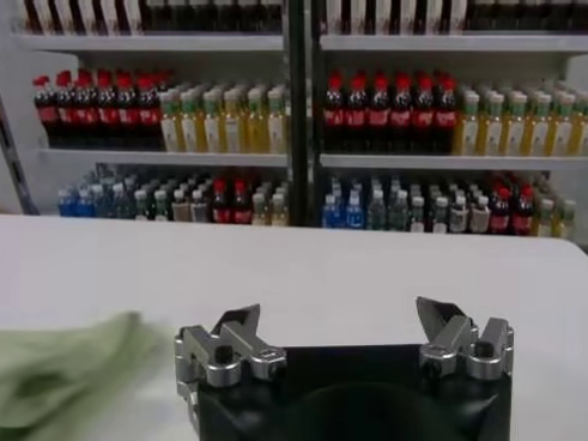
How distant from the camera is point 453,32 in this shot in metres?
1.161

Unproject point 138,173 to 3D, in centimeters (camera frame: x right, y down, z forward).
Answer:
(-62.0, -18.9, 164.9)

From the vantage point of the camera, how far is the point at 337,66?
1.449 m

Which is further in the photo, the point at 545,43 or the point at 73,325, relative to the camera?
the point at 545,43

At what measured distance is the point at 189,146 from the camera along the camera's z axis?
54.43 inches

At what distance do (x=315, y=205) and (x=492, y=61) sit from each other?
86.1cm

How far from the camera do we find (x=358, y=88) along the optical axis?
125.2 cm

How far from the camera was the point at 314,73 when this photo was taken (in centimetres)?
118.1

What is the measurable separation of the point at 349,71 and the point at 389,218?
0.571 m

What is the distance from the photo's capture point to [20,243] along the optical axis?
0.619 meters

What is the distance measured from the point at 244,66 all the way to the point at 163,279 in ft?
3.959

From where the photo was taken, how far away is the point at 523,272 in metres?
0.492

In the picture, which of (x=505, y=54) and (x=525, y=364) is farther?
(x=505, y=54)

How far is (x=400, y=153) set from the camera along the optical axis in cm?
126.3

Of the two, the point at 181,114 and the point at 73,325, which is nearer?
the point at 73,325

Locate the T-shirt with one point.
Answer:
(40, 366)

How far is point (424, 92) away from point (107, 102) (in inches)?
41.07

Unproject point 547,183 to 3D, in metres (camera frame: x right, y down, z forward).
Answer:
(0.934, -0.135, 1.371)
